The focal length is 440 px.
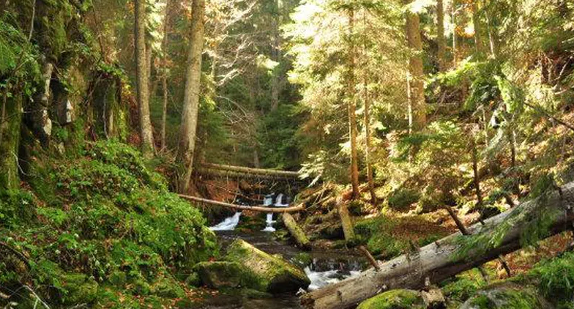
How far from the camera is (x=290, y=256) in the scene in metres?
12.5

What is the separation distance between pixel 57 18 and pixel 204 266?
6170 mm

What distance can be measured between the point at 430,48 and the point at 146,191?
63.6 ft

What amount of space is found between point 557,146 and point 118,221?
306 inches

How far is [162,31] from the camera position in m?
20.4

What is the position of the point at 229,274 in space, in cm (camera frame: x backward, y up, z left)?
(-965, -261, 124)

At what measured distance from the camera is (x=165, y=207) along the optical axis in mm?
10560

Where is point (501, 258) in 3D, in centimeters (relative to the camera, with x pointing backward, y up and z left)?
(-670, -156, -322)

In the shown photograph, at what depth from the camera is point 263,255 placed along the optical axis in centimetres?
1018

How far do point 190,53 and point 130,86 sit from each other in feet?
10.8

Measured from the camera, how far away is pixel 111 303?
7.28m

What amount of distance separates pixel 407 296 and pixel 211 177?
552 inches

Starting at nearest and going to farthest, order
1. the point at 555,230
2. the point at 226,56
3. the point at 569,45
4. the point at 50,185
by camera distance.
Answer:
the point at 555,230 → the point at 50,185 → the point at 569,45 → the point at 226,56

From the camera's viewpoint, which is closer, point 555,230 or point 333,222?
point 555,230

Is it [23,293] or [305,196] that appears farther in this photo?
[305,196]

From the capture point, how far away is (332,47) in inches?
573

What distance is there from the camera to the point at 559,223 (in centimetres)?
545

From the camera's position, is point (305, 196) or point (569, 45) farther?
point (305, 196)

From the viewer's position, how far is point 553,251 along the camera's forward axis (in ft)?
23.8

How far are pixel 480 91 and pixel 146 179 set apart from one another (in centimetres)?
811

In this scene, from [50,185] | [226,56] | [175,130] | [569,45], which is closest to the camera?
[50,185]

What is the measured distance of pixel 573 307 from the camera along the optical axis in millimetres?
4497

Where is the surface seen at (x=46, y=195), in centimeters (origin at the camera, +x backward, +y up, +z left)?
(-804, -73, 435)
